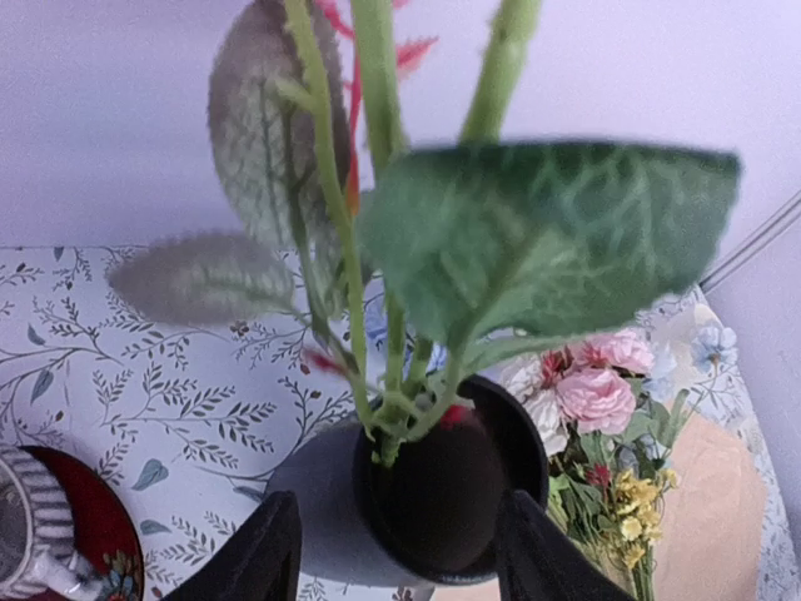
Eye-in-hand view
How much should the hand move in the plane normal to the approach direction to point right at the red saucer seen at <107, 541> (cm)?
left: 19.7 cm, then down: 15.4 cm
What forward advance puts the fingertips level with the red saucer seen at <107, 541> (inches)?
about 2.1 in
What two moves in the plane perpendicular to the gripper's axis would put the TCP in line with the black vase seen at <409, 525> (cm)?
right: 0.4 cm, then down: 2.2 cm
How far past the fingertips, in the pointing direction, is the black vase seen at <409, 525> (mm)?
about 10 mm
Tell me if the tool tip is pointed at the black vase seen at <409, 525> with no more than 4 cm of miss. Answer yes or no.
yes
